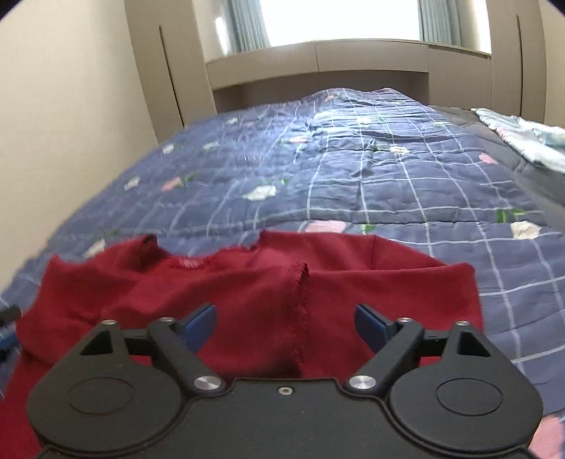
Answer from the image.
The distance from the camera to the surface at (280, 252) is 23.8 centimetres.
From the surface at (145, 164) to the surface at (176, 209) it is 39.3 centimetres.
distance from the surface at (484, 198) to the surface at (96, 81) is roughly 183.6 centimetres
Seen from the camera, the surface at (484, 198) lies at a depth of 26.5 centimetres.
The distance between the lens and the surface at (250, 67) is 132.5 centimetres.
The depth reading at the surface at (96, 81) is 104.4 centimetres.
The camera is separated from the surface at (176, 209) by 38.5 centimetres.
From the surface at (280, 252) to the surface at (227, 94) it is 175.0 centimetres.
